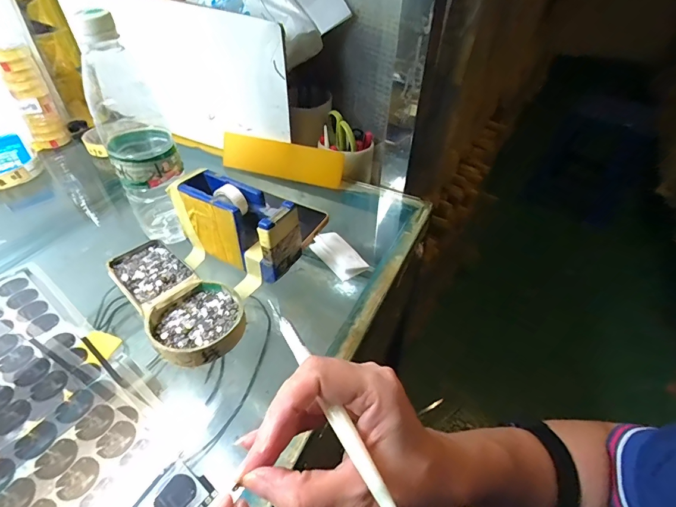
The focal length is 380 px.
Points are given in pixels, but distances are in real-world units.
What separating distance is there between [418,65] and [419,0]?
2.38 inches

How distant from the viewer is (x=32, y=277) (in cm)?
39.8

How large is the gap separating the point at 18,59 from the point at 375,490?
0.717 metres

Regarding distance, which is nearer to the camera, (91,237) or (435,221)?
(91,237)

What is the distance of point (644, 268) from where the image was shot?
1.342 metres

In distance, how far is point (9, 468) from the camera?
259mm

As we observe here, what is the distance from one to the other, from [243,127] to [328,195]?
0.553 feet

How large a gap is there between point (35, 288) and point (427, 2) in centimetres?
49.2

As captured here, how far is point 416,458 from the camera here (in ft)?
0.634

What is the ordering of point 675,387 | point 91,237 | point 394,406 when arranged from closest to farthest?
point 394,406 → point 91,237 → point 675,387

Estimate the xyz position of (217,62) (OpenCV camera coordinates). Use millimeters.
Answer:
(-164, -260, 511)

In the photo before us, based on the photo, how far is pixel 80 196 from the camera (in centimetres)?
69.3

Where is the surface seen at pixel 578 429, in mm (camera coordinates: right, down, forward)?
(195, 143, 305)

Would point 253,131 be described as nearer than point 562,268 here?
Yes

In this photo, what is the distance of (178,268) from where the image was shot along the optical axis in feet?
1.295

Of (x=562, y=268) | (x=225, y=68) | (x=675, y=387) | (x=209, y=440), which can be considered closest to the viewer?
(x=209, y=440)

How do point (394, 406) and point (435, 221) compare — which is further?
point (435, 221)

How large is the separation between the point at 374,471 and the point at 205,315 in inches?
8.98

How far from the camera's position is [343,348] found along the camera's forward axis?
1.129 feet

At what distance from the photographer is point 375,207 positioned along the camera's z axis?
1.776 ft

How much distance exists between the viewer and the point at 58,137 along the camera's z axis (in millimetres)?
618

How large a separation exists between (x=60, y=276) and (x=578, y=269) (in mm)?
1559

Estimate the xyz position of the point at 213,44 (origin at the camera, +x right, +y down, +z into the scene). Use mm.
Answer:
(-164, -276, 497)
